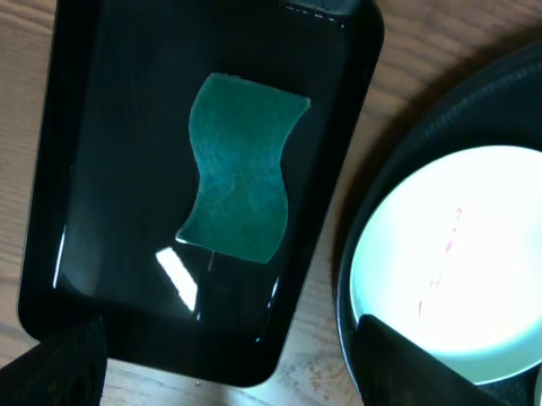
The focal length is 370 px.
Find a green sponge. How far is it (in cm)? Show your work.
Pixel: (245, 114)
Endpoints: (222, 253), (254, 83)
Apparent size = √((254 - 222)² + (253 - 83)²) = 173 px
Physical size ≈ 11.4 cm
Distance from the camera = focal length × physical size / apparent size = 370 × 11.4 / 173 = 24.4 cm
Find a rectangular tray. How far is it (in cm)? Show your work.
Pixel: (140, 49)
Endpoints: (37, 157), (330, 197)
Apparent size = √((330 - 37)² + (197 - 157)²) = 296 px
Physical size ≈ 19.3 cm
Distance from the camera = focal length × physical size / apparent size = 370 × 19.3 / 296 = 24.1 cm
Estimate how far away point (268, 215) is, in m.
0.250
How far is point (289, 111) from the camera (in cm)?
23.3
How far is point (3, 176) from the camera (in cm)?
27.4
